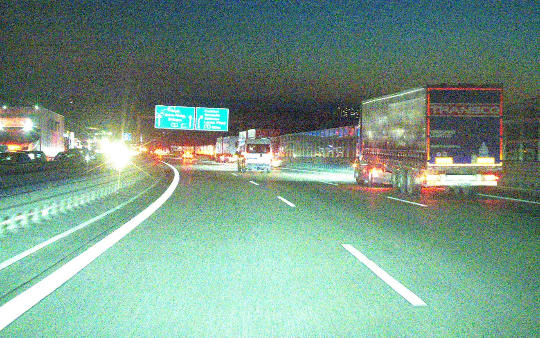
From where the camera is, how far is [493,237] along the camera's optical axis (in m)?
17.6

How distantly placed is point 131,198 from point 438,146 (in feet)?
32.5

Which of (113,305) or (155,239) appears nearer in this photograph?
(113,305)

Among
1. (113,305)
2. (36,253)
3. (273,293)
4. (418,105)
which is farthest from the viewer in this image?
(418,105)

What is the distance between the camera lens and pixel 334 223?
20.7 m

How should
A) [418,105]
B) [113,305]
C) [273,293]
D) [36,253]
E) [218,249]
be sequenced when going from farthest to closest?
[418,105] > [218,249] > [36,253] > [273,293] > [113,305]

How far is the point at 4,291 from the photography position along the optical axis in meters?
10.6

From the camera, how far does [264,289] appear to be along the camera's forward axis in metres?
10.8

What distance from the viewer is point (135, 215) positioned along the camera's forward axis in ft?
75.8

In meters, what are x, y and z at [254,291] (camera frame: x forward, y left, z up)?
(10.73, 0.16, -1.39)

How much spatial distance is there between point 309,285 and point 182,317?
2.57 meters

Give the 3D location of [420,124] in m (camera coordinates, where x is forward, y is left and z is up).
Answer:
(33.96, -5.38, 1.43)

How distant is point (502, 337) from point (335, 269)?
466 centimetres

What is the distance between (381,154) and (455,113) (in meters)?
11.4

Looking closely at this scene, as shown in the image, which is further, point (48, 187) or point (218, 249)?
point (48, 187)

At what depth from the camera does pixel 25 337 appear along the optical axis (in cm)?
792

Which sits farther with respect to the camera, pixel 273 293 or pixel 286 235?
pixel 286 235

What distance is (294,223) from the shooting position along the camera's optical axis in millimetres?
20809

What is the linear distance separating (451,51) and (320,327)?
23.3m

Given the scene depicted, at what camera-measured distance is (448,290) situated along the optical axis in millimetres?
10808

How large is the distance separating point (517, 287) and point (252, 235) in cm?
743

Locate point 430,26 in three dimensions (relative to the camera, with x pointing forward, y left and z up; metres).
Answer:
(30.60, -5.14, 4.39)

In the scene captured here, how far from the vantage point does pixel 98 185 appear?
2396cm
